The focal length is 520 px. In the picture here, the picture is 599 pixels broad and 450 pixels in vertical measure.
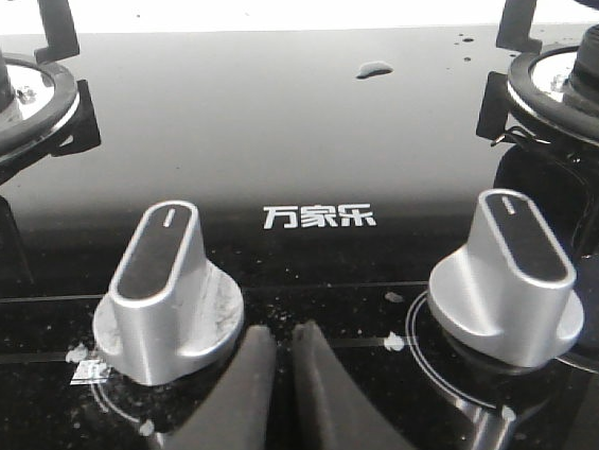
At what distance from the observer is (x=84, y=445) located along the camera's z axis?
137 mm

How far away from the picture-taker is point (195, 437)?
0.071 metres

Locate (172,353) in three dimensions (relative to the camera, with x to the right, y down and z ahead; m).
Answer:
(-0.032, 0.032, 0.130)

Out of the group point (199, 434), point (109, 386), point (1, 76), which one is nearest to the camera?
point (199, 434)

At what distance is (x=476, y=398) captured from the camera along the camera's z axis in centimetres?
14.9

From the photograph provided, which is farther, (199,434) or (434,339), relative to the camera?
(434,339)

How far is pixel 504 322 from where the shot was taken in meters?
0.137

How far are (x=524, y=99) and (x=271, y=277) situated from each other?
0.203m

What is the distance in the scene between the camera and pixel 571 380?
0.507 ft

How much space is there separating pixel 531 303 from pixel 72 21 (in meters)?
0.333

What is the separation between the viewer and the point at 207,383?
5.94 inches

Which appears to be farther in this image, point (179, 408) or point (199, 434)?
point (179, 408)

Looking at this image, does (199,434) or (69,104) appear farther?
(69,104)

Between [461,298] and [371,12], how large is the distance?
42.2 cm

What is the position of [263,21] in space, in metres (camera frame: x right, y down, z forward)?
(-0.034, -0.191, 0.490)

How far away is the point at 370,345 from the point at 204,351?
5.6 centimetres

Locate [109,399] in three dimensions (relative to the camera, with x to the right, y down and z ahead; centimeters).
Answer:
(-5.3, 4.9, 14.8)

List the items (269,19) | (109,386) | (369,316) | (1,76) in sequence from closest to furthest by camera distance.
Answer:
(109,386) < (369,316) < (1,76) < (269,19)

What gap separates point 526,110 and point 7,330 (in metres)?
0.277

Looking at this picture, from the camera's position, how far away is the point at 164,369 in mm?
131

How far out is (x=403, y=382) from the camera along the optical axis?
153mm

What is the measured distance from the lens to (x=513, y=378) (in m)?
0.155
